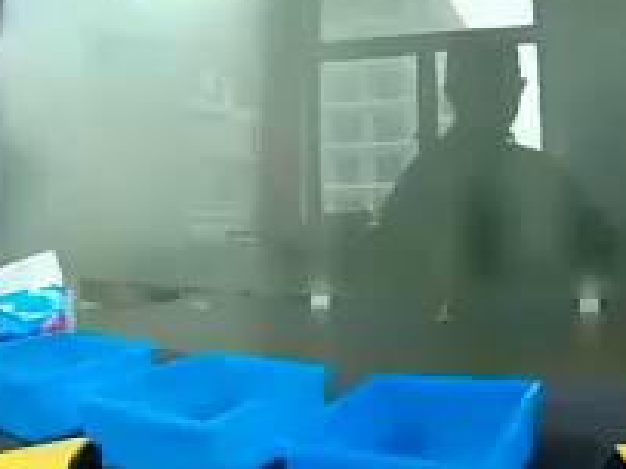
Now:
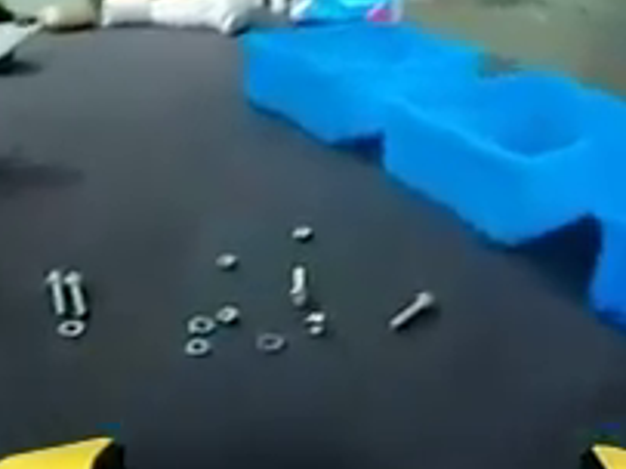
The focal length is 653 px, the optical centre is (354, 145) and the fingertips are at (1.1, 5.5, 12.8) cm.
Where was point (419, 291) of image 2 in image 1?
out of view
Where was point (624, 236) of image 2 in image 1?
[309, 463]
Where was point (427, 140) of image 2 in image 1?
[123, 425]
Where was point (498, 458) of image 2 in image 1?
out of view
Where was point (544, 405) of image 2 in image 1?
out of view
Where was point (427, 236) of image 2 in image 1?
out of view
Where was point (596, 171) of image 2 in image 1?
[276, 415]
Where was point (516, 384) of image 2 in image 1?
out of view
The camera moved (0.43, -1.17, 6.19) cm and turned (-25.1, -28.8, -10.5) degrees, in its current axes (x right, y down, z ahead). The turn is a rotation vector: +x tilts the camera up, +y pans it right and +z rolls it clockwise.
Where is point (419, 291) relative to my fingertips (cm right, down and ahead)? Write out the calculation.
In image 1: out of view, so can't triangulate
Depth ≈ 28.6 cm
Right of the camera = (x - centre x) × depth / focal length = (419 - 354) × 28.6 / 653 = 2.8 cm
Down from the camera = (y - centre y) × depth / focal length = (291 - 145) × 28.6 / 653 = 6.4 cm
Offset = (right, down, depth) - fingertips = (2.8, 6.4, 28.6) - (1.1, 5.5, 12.8) = (1.7, 0.9, 15.8) cm
Would the fingertips close on that exact spot? no
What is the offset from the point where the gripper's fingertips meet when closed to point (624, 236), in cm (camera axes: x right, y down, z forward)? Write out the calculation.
In image 1: (309, 463)
Lens distortion: too large to triangulate
Depth ≈ 25.8 cm
Right of the camera ≈ 11.4 cm
Down from the camera ≈ 3.8 cm
Offset = (right, down, depth) - fingertips = (11.4, 3.8, 25.8) - (1.1, 5.5, 12.8) = (10.3, -1.7, 13.0) cm
Would the fingertips close on that exact spot? no
